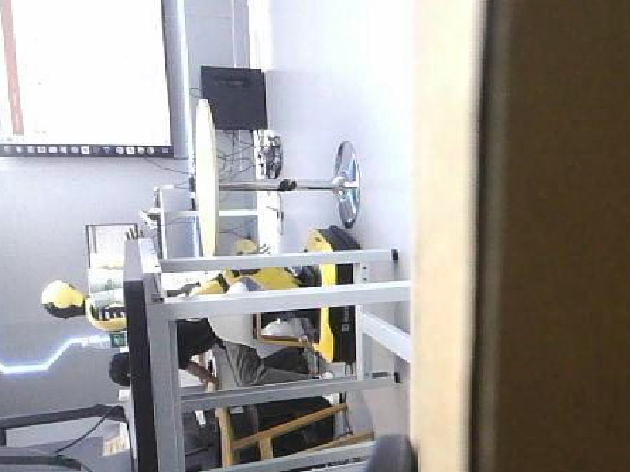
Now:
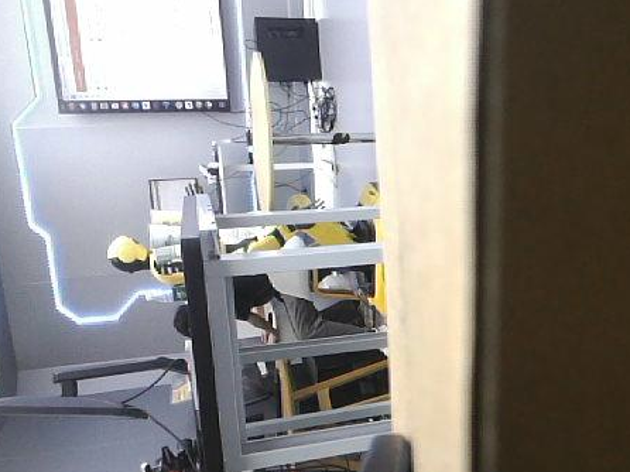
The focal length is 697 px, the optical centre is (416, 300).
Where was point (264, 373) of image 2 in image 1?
[203, 423]
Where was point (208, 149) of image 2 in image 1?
[149, 194]
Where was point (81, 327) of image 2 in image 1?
[7, 377]
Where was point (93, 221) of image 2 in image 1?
[25, 266]
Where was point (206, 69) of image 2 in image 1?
[149, 115]
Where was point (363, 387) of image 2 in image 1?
[306, 436]
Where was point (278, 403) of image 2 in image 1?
[218, 453]
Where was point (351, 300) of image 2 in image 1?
[294, 347]
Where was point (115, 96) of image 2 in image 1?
[53, 140]
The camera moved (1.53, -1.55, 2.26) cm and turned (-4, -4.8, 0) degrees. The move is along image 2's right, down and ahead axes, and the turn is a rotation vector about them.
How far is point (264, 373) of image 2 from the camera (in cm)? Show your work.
Match in image 1: (203, 423)
Lens distortion: small
With the camera's turn undone = (203, 423) rotated by (4, 4.8, 0) degrees = (267, 371)
Parallax in x = 267 − 264 = 3 px, too small to triangulate
Estimated depth ≈ 370.2 cm
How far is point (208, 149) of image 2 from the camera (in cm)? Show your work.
Match in image 1: (149, 194)
Lens distortion: small
With the camera's turn undone = (149, 194) rotated by (4, 4.8, 0) degrees = (211, 147)
Parallax in x = 211 − 208 = 3 px, too small to triangulate
Estimated depth ≈ 410.2 cm
